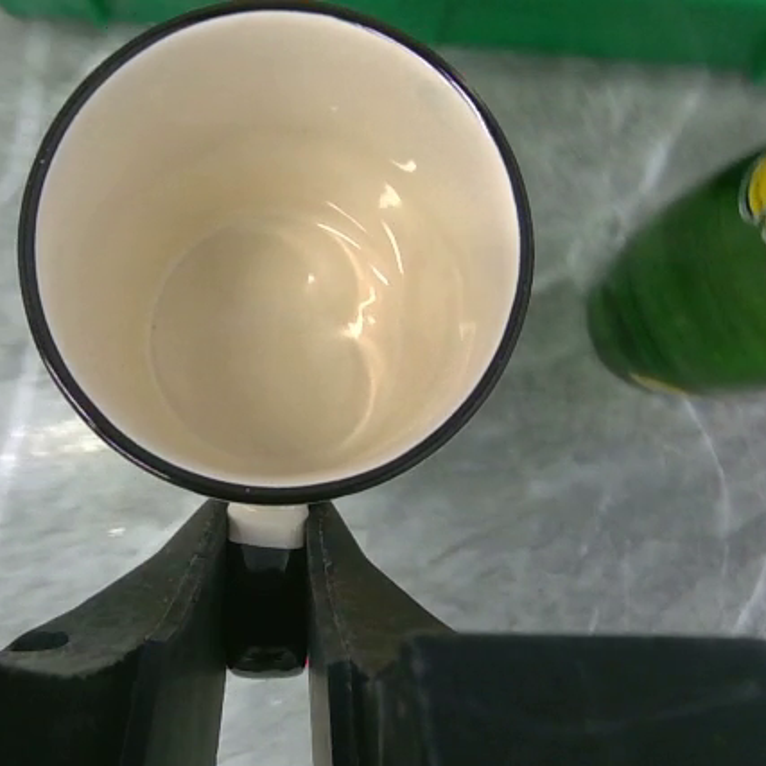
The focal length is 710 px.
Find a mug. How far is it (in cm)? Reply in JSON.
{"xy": [277, 216], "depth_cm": 16.0}
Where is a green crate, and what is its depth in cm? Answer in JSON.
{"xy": [759, 36], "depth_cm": 24.0}
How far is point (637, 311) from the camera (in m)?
0.225
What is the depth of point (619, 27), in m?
0.247
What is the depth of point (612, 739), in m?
0.031
